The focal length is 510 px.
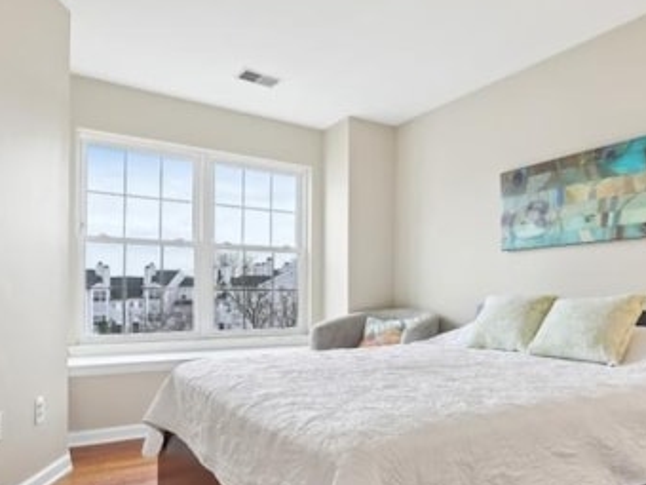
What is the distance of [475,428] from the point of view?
1.29 meters

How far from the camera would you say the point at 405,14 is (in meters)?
2.99

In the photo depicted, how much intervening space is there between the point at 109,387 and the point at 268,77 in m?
2.44

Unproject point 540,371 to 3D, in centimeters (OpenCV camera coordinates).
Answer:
(90, 54, 203)

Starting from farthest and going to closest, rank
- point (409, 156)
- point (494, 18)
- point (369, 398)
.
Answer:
point (409, 156), point (494, 18), point (369, 398)

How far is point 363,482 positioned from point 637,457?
1.07 metres

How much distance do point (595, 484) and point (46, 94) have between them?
10.2ft

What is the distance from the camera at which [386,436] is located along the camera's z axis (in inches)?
46.7

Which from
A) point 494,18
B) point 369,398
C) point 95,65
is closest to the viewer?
point 369,398

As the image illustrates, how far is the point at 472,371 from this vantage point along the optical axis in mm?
2071

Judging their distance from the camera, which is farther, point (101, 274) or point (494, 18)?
point (101, 274)

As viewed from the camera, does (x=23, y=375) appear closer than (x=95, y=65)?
Yes

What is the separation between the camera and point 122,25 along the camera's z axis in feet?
10.6

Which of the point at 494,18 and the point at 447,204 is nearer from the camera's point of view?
the point at 494,18

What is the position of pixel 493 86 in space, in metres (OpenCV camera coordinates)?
(1.26, -1.13, 3.85)

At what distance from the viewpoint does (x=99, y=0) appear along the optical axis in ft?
9.80

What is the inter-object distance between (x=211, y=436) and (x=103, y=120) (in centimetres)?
295

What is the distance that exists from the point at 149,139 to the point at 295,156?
127 centimetres

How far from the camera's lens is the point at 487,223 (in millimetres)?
3765

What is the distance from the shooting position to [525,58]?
11.3ft

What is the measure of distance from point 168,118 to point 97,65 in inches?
24.6

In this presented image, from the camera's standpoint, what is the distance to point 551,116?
3357 mm

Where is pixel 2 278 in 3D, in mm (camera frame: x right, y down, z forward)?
(-1478, 182, 2479)
